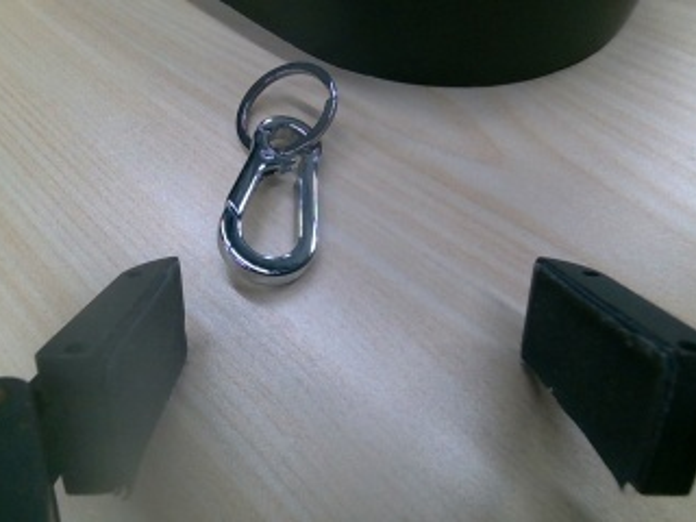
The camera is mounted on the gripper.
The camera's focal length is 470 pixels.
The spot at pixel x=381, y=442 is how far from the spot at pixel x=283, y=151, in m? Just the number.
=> 0.075
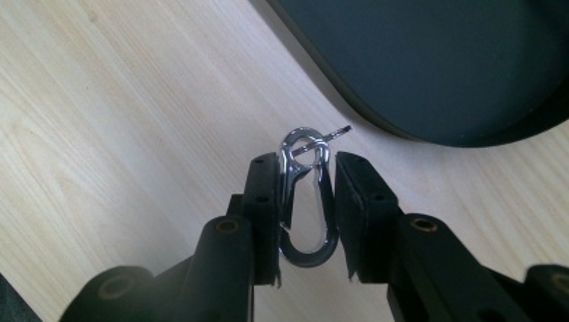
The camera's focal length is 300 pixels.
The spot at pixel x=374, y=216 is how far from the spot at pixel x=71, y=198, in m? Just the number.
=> 0.188
